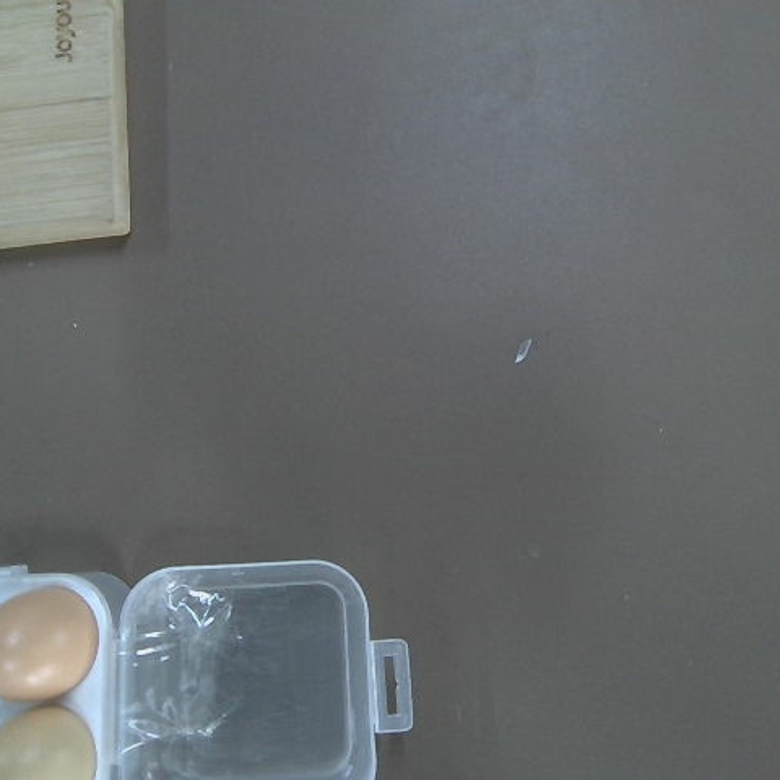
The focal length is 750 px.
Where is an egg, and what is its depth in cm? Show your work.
Pixel: (33, 645)
Edges: (20, 595), (46, 699)
Apparent span = √((46 − 20)² + (699 − 595)²) = 107 px
Physical span ≈ 4.1 cm
Distance = focal length × physical span / apparent span = 750 × 4.1 / 107 = 28.7 cm
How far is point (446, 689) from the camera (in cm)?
32.5
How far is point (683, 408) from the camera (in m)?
0.337
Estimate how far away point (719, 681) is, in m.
0.318
